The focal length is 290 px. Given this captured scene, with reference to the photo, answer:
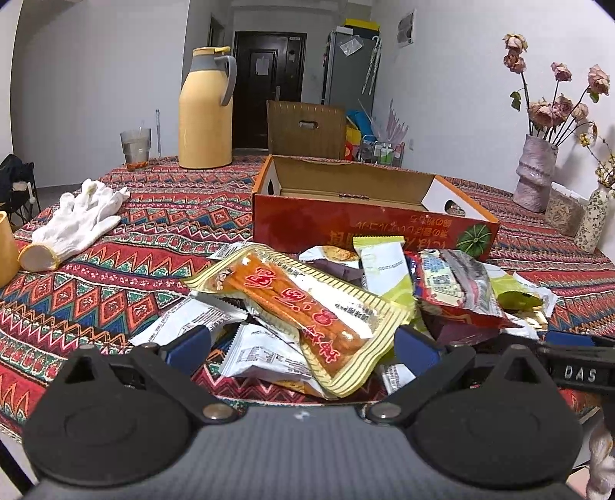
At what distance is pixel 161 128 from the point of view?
241.5 cm

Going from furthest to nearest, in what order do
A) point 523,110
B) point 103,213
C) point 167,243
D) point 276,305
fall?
point 523,110, point 103,213, point 167,243, point 276,305

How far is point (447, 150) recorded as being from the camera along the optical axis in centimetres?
144.2

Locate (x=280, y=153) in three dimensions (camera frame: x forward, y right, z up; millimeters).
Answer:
(1244, -106, 469)

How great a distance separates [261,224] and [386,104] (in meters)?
2.70

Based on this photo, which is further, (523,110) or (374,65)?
(374,65)

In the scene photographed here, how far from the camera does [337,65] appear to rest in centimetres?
259.4

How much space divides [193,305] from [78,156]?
349.1cm

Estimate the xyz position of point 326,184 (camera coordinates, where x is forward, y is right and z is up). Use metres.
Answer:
(0.519, 0.043, 0.135)

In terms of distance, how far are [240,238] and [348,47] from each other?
10.296 feet

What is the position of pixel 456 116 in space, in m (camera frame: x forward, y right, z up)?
(1.315, 0.866, 0.795)

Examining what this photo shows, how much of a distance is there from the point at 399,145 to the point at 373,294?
2187mm

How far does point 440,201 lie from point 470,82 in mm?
1227

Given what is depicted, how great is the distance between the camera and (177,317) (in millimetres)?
203

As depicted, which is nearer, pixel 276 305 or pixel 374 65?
pixel 276 305

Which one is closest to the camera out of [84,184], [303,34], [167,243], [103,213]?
[167,243]

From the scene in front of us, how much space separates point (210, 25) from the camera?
2.54 metres

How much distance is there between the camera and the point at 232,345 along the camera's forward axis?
193mm

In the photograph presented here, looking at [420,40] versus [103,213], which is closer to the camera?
[103,213]

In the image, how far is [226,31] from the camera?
321.9cm

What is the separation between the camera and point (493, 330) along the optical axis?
20.0 centimetres

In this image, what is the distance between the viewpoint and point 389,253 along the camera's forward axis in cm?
27.4

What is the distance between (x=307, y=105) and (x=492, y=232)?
115.3 cm
